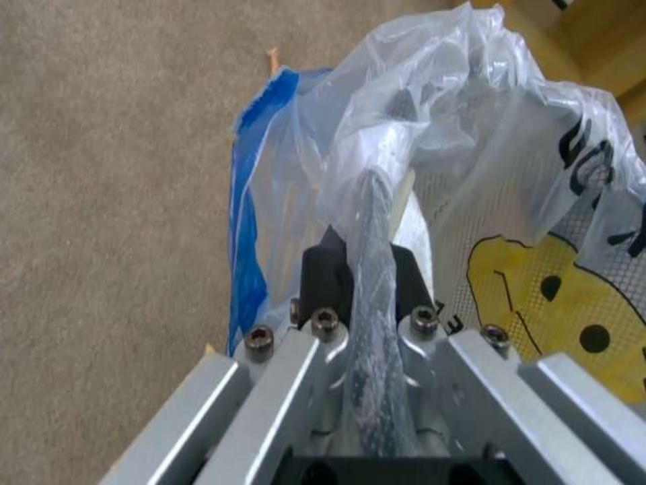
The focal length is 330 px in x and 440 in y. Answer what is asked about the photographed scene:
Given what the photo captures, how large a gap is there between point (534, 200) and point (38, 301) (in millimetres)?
422

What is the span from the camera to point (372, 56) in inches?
5.99

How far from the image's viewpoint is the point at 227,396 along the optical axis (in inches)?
3.07

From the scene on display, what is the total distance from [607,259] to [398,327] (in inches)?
6.32

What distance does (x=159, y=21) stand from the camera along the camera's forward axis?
0.456 meters

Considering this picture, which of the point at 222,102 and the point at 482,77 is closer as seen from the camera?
the point at 482,77

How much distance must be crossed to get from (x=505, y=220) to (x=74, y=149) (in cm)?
42.9

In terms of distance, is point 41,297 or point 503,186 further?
point 41,297

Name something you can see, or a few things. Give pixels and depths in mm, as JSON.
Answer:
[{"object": "crinkled bag", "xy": [431, 135], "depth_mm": 152}]

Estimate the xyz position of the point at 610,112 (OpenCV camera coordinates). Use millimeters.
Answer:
(146, -51, 168)

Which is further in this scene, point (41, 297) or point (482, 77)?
point (41, 297)

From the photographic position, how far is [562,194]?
7.17 inches

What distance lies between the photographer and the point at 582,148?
169 mm

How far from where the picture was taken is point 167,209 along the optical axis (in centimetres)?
39.4

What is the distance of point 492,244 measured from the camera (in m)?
0.206

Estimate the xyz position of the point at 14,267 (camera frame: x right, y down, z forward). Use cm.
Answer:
(-30.1, 1.6, 31.0)

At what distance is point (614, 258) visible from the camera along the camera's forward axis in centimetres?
18.1

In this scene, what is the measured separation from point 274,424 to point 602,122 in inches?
7.67
